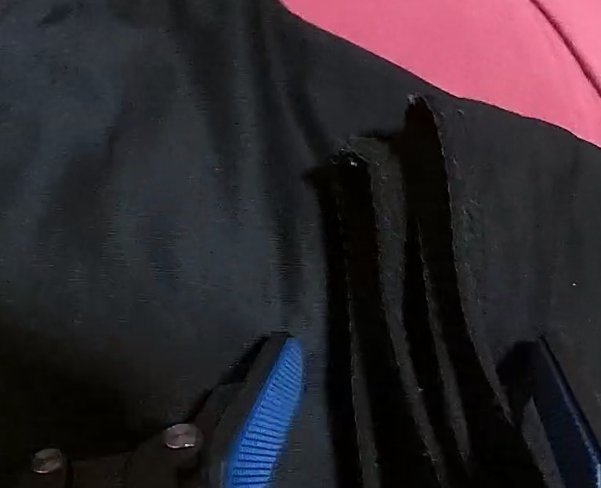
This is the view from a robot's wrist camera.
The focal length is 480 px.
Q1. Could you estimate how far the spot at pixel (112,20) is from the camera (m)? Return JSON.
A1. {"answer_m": 0.123}

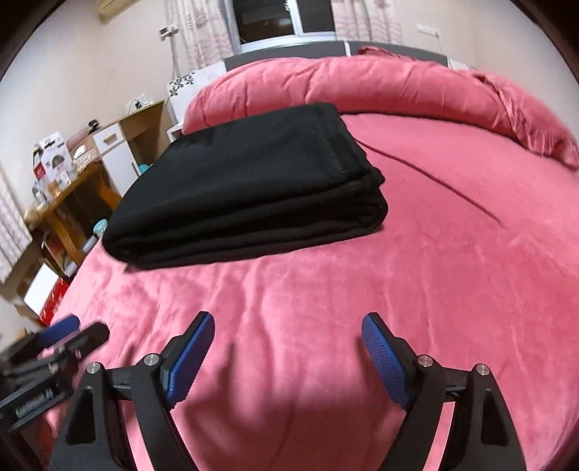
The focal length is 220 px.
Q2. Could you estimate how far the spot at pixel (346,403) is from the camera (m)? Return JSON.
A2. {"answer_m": 0.111}

